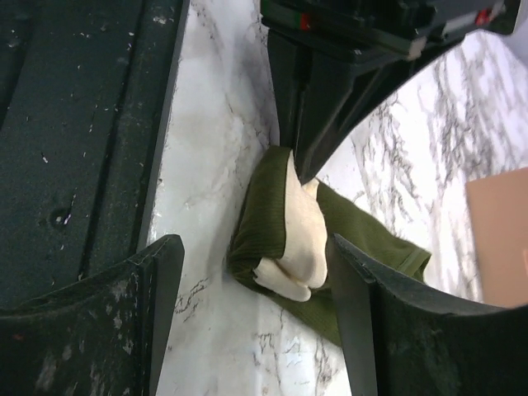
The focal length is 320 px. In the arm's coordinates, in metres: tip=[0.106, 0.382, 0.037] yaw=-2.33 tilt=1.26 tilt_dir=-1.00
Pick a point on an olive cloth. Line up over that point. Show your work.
Olive cloth: pixel (259, 238)
Going straight down, the gripper lands at: (253, 242)
Error right in the image ≈ 0.002 m
Error up in the image ≈ 0.002 m
Image right, in the arm's axes = (cos(yaw), sin(yaw)) = (cos(-2.33), sin(-2.33)) = (-0.688, -0.725)
Image up, in the arm's axes = (-sin(yaw), cos(yaw)) = (0.725, -0.688)
Move = error right × image right + error up × image up = 0.002 × (-0.688, -0.725) + 0.002 × (0.725, -0.688) = (0.000, -0.003) m
New position = tip + move = (0.106, 0.382) + (0.000, -0.003) = (0.106, 0.379) m
Length of the move = √(0.000² + (-0.003)²) = 0.003 m
Lined up before the move (within 0.02 m)? 0.003 < 0.02, so yes
